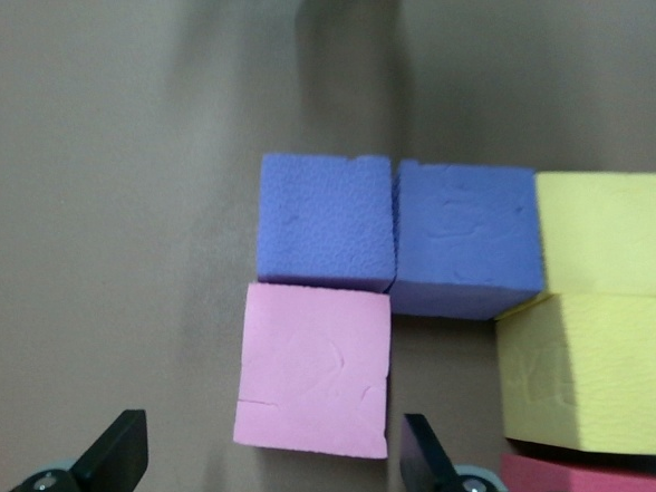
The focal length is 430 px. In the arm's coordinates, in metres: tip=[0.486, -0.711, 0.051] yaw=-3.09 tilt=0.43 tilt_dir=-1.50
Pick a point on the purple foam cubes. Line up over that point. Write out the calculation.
Purple foam cubes: at (327, 221)
Spot straight below the gripper: (275, 436)
Gap right in the image ≈ 0.023 m
Gap up in the image ≈ 0.087 m
Image right, in the arm's axes = (cos(yaw), sin(yaw)) = (cos(-3.09), sin(-3.09)) = (-0.999, -0.052)
Image up, in the arm's axes = (-sin(yaw), cos(yaw)) = (0.052, -0.999)
Move = gap right × image right + gap up × image up = 0.023 × (-0.999, -0.052) + 0.087 × (0.052, -0.999) = (-0.018, -0.088) m
New position = tip + move = (0.486, -0.711) + (-0.018, -0.088) = (0.468, -0.799) m
Distance to move = √((-0.018)² + (-0.088)²) = 0.090 m
Lined up before moving (within 0.02 m)? 0.090 ≥ 0.02, so no
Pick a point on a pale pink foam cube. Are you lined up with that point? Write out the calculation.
Pale pink foam cube: at (312, 372)
Spot straight below the gripper: (275, 436)
Gap right in the image ≈ 0.015 m
Gap up in the image ≈ 0.023 m
Image right, in the arm's axes = (cos(yaw), sin(yaw)) = (cos(-3.09), sin(-3.09)) = (-0.999, -0.052)
Image up, in the arm's axes = (-sin(yaw), cos(yaw)) = (0.052, -0.999)
Move = gap right × image right + gap up × image up = 0.015 × (-0.999, -0.052) + 0.023 × (0.052, -0.999) = (-0.014, -0.024) m
New position = tip + move = (0.486, -0.711) + (-0.014, -0.024) = (0.472, -0.735) m
Distance to move = √((-0.014)² + (-0.024)²) = 0.028 m
Lined up (within 0.02 m)? 0.028 ≥ 0.02, so no
